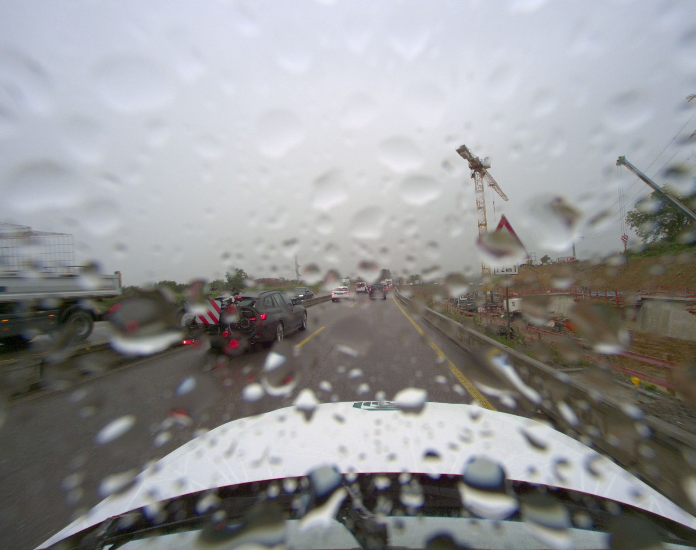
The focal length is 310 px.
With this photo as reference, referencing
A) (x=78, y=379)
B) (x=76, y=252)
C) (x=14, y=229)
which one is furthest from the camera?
(x=76, y=252)

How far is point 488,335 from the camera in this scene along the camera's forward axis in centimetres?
588

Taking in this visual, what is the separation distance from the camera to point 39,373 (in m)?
5.40

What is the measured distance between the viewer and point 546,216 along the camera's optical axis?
6670mm

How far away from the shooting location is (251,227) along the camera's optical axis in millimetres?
6453

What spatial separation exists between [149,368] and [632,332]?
40.7 metres

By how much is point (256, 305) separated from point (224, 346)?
98cm

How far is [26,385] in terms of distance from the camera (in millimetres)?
5116

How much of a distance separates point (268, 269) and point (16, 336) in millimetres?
7830

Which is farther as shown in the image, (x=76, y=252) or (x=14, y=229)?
(x=76, y=252)

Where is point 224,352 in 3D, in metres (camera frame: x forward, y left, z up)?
(6.11, 2.31, -1.46)

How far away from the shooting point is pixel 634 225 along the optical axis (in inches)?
2454

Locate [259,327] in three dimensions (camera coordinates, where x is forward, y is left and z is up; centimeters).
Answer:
(670, 183, -109)

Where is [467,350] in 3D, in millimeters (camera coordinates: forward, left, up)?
(6828, -2733, -1702)

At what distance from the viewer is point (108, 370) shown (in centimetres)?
564

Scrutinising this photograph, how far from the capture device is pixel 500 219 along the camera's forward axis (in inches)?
278

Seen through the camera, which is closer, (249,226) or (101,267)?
(249,226)

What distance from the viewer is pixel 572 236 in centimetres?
645

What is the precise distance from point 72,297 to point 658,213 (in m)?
85.3

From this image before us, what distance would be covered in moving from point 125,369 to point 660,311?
157ft

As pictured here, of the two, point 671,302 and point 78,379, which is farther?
point 671,302

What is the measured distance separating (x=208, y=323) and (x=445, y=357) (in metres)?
5.16

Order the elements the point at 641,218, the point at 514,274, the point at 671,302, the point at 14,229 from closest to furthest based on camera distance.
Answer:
the point at 514,274 < the point at 14,229 < the point at 671,302 < the point at 641,218
